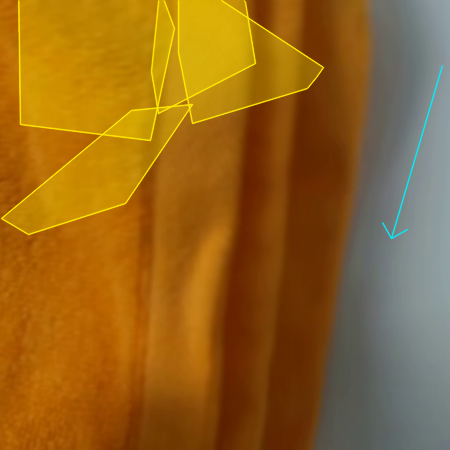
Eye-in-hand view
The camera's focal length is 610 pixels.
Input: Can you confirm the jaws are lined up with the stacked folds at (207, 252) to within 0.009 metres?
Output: nope
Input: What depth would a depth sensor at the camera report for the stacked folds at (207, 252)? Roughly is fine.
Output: Close to 0.13 metres.
